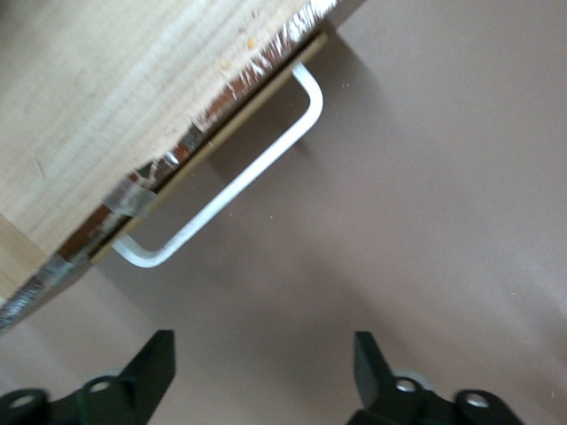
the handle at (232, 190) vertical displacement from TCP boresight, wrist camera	Up: 7.4 cm.
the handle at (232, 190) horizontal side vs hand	Left.
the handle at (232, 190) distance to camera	21.4 cm.
